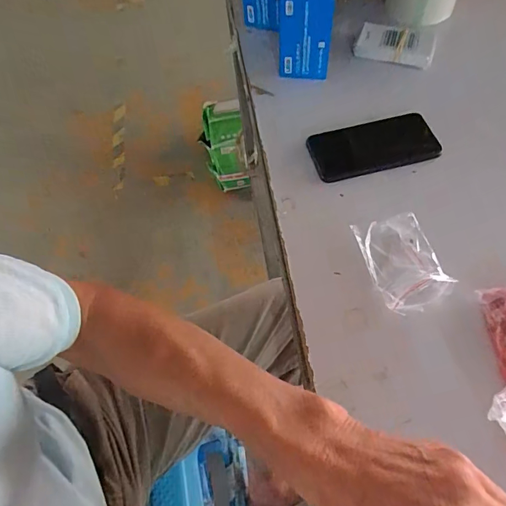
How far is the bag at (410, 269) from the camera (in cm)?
44.5
